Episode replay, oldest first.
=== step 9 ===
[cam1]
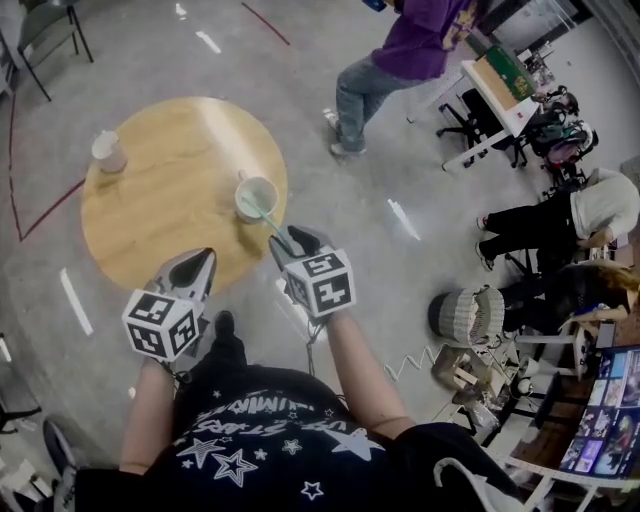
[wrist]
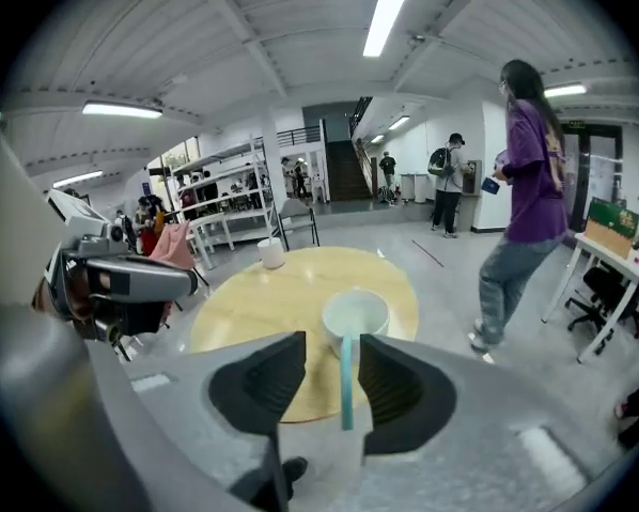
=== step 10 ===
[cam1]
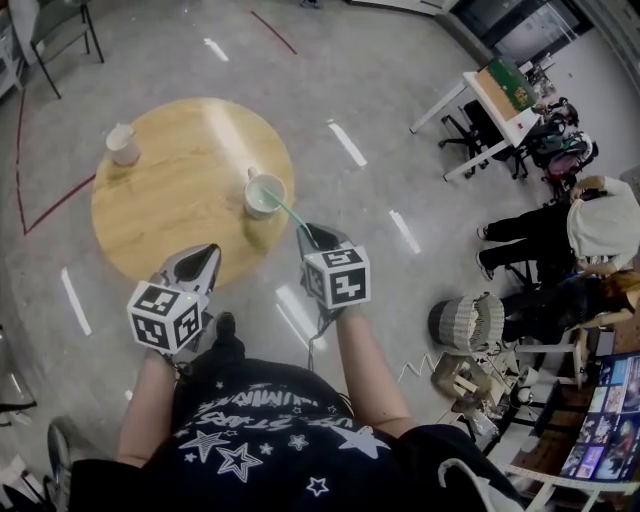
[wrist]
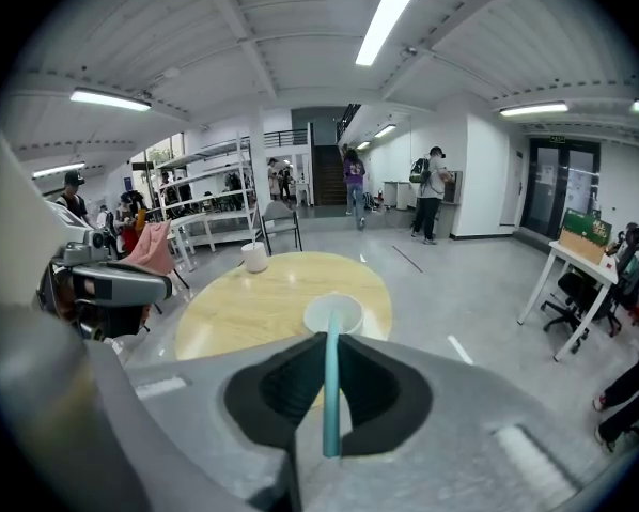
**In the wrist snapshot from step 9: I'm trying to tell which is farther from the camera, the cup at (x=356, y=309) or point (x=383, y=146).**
point (x=383, y=146)

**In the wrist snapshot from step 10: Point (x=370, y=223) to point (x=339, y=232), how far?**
~0.80 m

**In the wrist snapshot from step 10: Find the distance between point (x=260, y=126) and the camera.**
~2.67 m

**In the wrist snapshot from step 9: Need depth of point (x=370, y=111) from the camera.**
~3.74 m

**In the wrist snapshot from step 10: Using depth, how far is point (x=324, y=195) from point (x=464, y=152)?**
~4.02 m

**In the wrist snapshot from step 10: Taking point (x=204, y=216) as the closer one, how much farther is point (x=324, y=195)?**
~2.59 m

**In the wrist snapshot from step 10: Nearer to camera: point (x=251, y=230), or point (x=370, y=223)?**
point (x=251, y=230)

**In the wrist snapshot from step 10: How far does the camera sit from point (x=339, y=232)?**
~3.46 m

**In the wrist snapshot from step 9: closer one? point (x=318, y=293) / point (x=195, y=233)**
point (x=318, y=293)

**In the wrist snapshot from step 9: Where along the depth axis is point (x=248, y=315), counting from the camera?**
~0.38 m

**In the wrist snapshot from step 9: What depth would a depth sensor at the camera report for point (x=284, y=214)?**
~2.48 m

